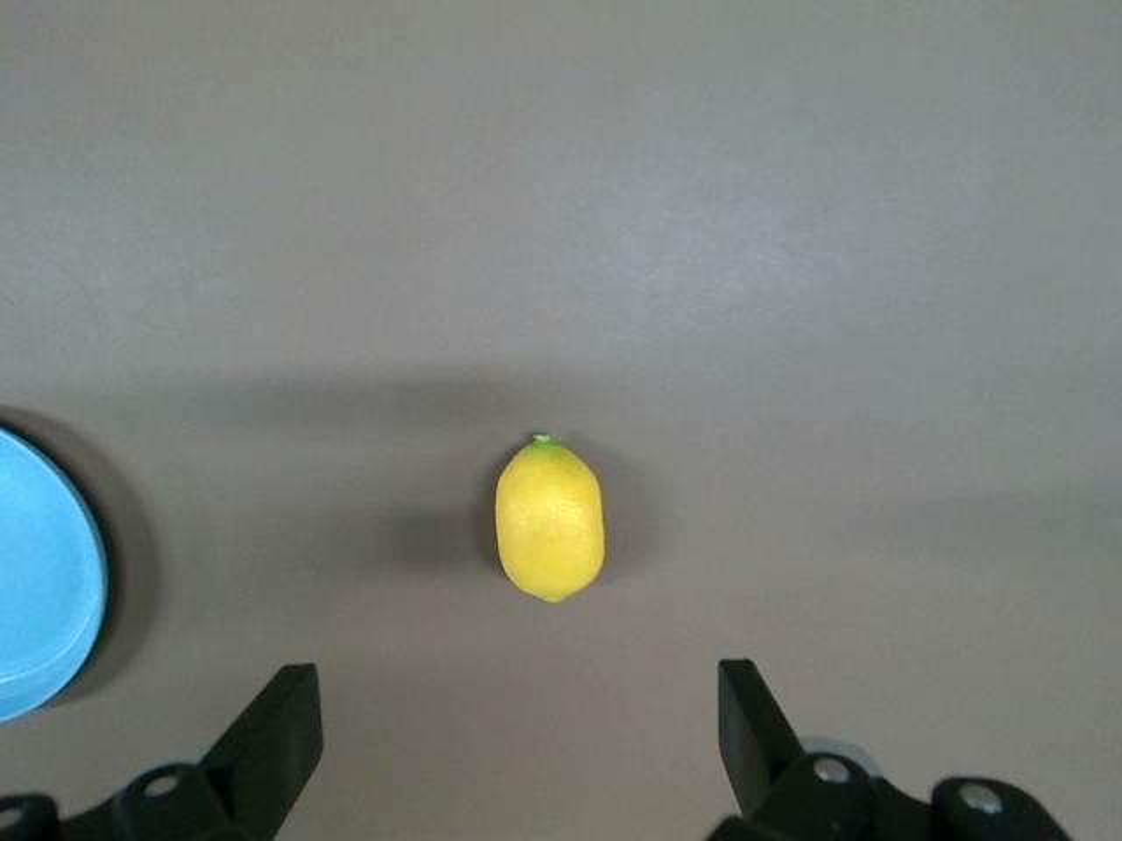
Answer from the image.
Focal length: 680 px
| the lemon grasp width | 2.2 inches |
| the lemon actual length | 3.4 inches |
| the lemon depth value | 13.6 inches |
